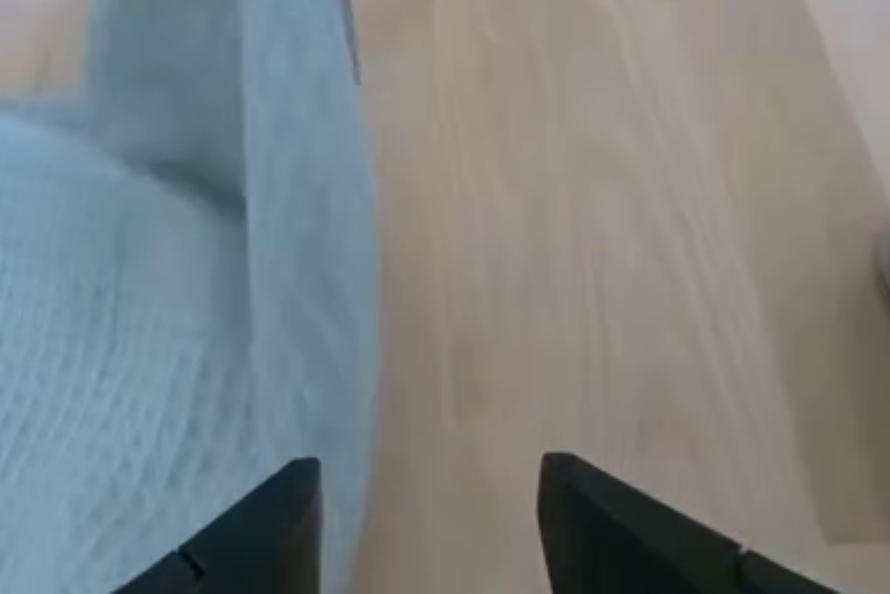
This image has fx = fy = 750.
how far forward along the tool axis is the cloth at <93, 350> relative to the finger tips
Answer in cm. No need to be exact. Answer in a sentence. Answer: In the pointing direction, the distance still to close between the jaws and the cloth at <93, 350> is 12 cm.
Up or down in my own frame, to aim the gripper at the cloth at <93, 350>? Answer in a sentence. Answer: For pointing at the cloth at <93, 350>, the required vertical shift in the gripper's frame is down.
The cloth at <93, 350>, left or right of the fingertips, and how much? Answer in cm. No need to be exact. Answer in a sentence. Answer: In the left-right direction, the cloth at <93, 350> is displaced from the claw by 9 cm left.
